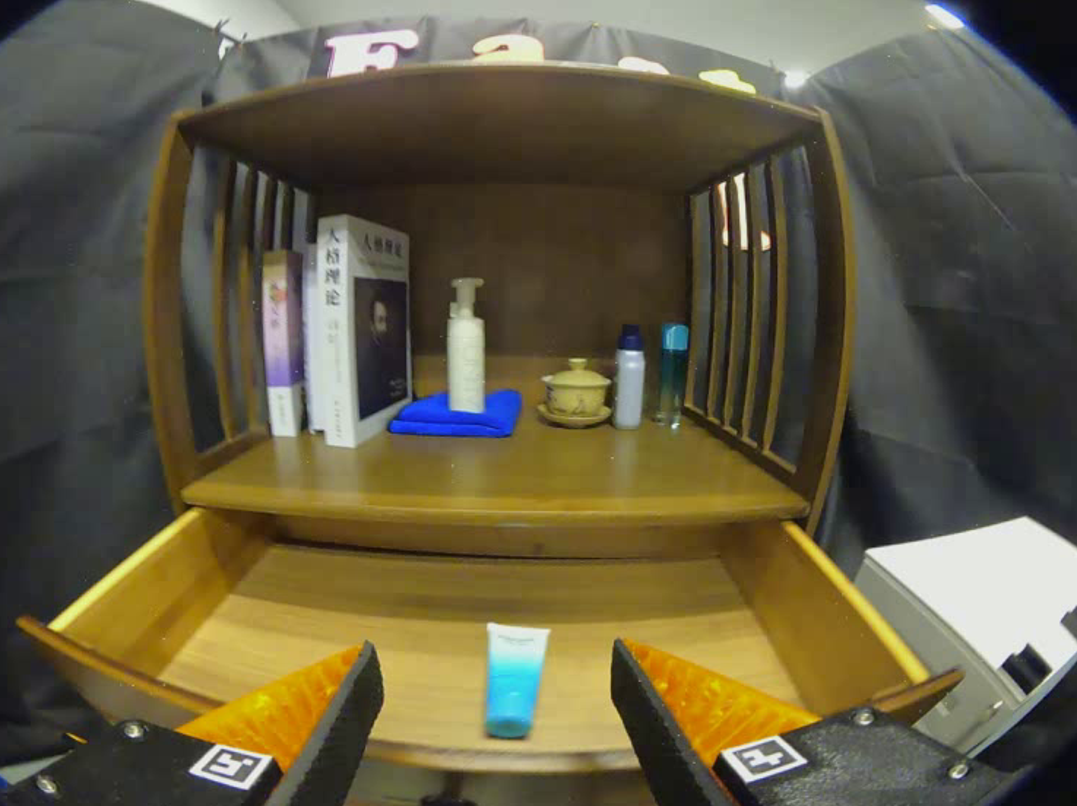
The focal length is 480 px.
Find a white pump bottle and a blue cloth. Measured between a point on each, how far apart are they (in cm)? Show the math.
White pump bottle: at (465, 324), depth: about 53.2 cm
Blue cloth: at (425, 416), depth: about 52.3 cm
Offset across the image: about 13.0 cm
Depth offset = 53.2 - 52.3 = 0.9 cm
Total distance = sqrt(offset across the image^2 + depth offset^2) = sqrt(13.0^2 + 0.9^2) = 13.0 cm
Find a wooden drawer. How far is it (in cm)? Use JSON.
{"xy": [231, 602], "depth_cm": 37.2}
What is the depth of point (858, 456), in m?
0.90
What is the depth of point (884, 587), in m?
0.40
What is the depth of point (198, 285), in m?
0.82
